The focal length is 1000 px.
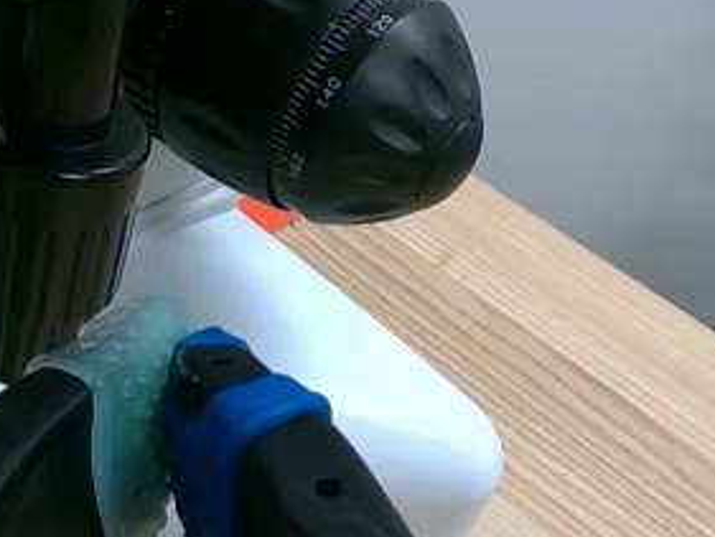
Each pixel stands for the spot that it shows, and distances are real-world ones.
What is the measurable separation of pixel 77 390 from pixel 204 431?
0.01 metres

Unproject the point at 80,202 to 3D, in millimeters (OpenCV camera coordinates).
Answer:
(-39, -9, 139)

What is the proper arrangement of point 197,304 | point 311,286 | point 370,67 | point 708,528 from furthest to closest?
point 708,528
point 311,286
point 197,304
point 370,67

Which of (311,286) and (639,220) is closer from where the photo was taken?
(311,286)

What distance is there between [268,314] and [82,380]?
0.14m

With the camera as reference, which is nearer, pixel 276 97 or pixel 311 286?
pixel 276 97

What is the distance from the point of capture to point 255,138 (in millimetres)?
181

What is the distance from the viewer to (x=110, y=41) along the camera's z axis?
0.13 m

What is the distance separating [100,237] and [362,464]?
70mm

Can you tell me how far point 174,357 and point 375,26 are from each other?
0.08m

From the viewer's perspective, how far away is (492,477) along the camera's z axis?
25.0 cm

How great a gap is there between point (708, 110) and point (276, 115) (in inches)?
43.06

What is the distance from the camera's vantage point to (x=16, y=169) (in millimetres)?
135

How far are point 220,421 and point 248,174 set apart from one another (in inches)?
3.67

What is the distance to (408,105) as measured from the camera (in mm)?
176

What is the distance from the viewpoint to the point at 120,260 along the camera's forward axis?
0.16m

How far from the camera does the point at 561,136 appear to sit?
122.6 cm

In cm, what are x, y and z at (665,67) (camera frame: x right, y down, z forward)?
(33.8, -22.1, 115.9)

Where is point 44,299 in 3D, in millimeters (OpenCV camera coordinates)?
(-48, 5, 149)

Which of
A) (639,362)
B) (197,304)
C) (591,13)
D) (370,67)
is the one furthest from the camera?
(591,13)

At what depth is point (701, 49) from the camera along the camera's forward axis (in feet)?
3.75

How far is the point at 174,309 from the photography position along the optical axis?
0.425 feet
